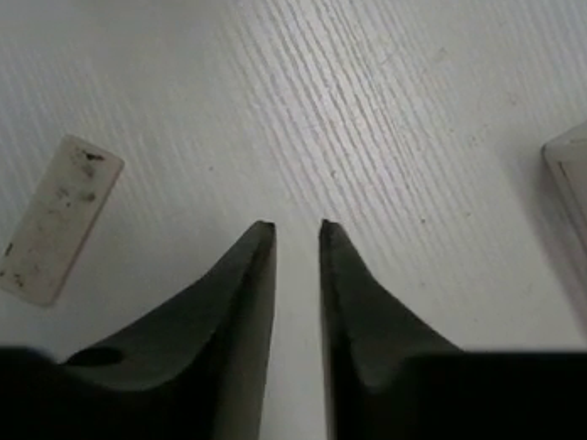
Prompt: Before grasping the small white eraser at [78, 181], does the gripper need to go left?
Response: Yes.

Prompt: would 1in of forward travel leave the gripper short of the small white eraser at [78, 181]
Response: Yes.

